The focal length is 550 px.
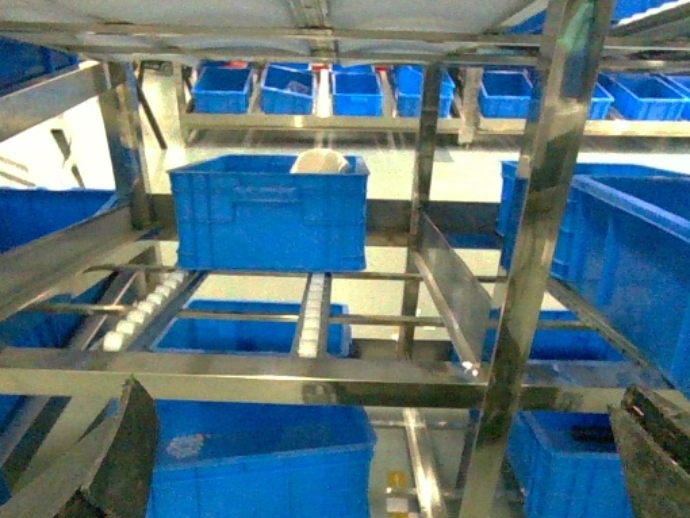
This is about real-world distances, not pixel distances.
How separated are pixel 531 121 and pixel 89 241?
863 mm

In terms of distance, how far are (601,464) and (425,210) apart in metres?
0.633

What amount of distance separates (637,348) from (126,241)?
3.155ft

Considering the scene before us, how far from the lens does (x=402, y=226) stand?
4.161 feet

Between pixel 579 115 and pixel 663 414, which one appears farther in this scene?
pixel 579 115

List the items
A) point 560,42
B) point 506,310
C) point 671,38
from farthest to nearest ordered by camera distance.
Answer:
1. point 671,38
2. point 506,310
3. point 560,42

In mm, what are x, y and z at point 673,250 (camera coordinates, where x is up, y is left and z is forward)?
(8, -342, 573)

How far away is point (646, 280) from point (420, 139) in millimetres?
626

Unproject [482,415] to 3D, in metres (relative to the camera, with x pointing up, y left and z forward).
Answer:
(-0.173, -0.150, 0.592)

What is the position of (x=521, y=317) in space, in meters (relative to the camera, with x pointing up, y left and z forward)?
(-0.057, -0.170, 0.528)

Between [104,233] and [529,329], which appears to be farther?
[104,233]

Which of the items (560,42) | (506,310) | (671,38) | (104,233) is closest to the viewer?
(560,42)

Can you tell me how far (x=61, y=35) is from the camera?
767mm

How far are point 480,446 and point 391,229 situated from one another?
72.0 centimetres

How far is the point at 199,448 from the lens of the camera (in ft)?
3.410

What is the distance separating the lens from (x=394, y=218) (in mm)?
1272

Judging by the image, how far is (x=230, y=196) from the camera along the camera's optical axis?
853mm

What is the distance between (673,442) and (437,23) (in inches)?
23.33

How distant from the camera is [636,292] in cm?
65.6

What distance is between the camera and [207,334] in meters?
1.399

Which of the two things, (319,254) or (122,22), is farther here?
(319,254)

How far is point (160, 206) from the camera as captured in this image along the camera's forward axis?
4.116ft

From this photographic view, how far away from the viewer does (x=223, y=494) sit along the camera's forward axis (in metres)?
0.781
